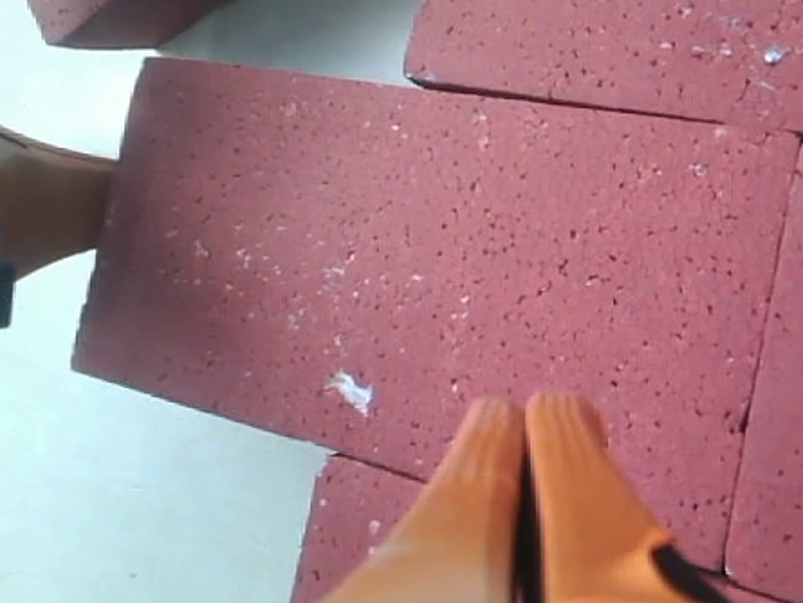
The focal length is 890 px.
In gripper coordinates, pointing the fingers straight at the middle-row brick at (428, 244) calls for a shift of 1.2 inches left and 1.2 inches down.
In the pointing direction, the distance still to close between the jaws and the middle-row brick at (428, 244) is 6.2 inches.
